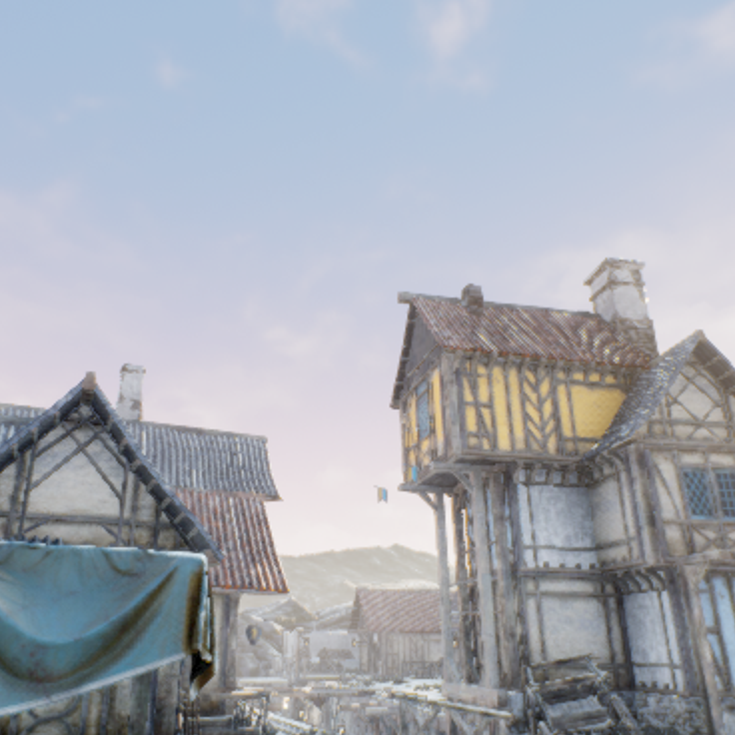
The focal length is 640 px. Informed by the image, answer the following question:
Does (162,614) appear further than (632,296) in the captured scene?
No

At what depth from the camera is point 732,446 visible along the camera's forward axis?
17626 mm

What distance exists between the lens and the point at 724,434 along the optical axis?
17.8 m

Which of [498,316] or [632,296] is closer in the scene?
[498,316]

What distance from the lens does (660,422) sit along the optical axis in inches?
689

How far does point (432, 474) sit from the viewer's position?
19.3 m

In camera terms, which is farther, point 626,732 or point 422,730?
point 626,732

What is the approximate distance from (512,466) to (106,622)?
13646 millimetres

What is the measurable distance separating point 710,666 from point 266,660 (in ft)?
150

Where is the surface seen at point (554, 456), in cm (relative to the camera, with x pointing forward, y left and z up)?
(1827, -512, -257)

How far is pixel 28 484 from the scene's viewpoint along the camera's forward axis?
10358mm

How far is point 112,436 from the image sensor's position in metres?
11.3

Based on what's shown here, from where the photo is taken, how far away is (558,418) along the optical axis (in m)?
18.8

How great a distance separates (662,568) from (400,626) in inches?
1244

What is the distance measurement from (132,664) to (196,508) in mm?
11282

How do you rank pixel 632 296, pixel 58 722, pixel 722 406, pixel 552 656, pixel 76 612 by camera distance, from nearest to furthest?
pixel 76 612
pixel 58 722
pixel 552 656
pixel 722 406
pixel 632 296

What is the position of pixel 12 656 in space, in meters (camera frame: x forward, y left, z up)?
(6.23, 3.75, -3.06)

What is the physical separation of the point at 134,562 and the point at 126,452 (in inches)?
162

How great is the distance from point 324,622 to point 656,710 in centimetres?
5191

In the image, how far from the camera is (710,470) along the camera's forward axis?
17.2m

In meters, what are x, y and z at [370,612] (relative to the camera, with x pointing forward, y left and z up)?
(45.14, -0.08, -17.79)

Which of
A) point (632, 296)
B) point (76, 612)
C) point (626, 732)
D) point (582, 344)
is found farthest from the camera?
point (632, 296)

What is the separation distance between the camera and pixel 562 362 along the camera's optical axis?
19.3 meters
